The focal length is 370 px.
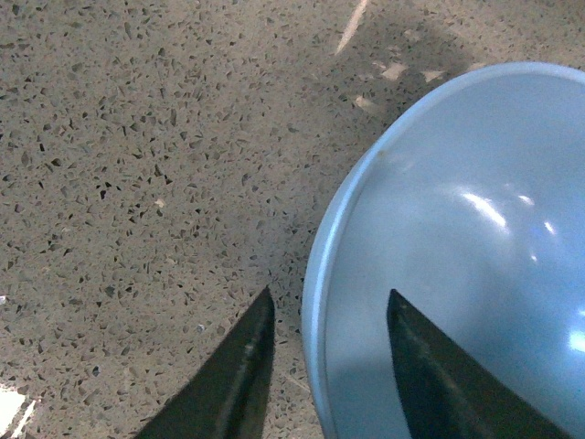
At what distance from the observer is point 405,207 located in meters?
0.13

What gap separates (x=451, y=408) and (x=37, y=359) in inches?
4.49

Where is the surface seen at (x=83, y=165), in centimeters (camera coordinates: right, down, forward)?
(-6.6, -1.9, 11.5)

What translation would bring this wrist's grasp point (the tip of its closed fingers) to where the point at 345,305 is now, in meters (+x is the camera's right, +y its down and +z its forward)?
(0.010, 0.007, 0.024)

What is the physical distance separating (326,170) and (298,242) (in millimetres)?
30

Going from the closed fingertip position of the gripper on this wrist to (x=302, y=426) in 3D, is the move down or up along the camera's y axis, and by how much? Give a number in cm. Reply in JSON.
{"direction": "down", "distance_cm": 5.2}

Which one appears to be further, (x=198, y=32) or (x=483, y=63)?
(x=483, y=63)

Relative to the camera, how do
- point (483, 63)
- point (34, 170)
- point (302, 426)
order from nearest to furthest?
point (34, 170) < point (302, 426) < point (483, 63)

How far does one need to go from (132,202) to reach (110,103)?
3.3 cm

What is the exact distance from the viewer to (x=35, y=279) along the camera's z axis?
10.9cm

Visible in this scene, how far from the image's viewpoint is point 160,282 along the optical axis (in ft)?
0.39

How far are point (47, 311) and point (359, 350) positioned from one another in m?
0.10

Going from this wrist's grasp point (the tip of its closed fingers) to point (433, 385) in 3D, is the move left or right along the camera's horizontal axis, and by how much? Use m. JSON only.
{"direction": "right", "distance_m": 0.019}

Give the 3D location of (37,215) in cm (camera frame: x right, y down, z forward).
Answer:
(-7.8, -0.3, 11.1)

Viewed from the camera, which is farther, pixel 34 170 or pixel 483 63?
pixel 483 63

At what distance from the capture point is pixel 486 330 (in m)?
0.14

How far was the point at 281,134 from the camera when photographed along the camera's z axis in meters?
0.14

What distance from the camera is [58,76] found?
4.50 inches

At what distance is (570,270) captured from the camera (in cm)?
13.7

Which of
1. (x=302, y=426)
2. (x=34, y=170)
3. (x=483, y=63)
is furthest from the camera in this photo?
(x=483, y=63)

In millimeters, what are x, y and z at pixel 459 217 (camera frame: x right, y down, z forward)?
(64, -3, 140)

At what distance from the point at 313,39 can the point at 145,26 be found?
2.41 inches

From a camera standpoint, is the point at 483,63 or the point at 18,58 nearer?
the point at 18,58

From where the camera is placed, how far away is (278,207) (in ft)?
0.44

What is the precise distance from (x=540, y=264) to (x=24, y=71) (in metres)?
0.19

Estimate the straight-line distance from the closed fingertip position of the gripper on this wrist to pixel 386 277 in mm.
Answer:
40

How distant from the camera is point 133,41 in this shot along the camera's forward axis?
0.12 meters
